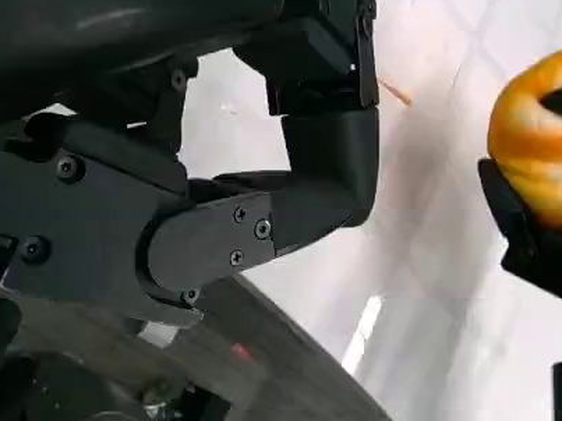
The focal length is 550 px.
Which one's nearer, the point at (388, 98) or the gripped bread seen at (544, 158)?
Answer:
The gripped bread seen at (544, 158) is closer.
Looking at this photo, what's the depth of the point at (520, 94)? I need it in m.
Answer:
The camera is 0.264 m from the point at (520, 94).
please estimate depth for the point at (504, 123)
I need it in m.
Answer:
Close to 0.269 m.
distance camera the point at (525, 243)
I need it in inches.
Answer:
Close to 11.2 in.
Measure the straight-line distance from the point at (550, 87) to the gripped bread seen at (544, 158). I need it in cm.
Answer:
About 3.5 cm.
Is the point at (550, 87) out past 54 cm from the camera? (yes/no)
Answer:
no
